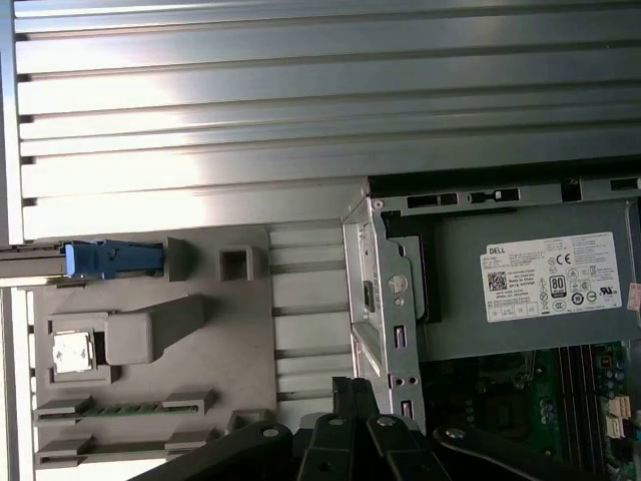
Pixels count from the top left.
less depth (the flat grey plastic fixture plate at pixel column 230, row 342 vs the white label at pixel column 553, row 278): the white label
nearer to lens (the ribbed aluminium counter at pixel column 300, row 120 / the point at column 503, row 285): the point at column 503, row 285
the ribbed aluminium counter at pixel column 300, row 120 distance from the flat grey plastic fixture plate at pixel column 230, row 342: 21.8cm
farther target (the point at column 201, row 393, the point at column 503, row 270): the point at column 201, row 393
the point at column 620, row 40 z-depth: 38.7cm
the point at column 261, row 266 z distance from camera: 36.7cm
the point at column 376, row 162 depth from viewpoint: 37.8cm
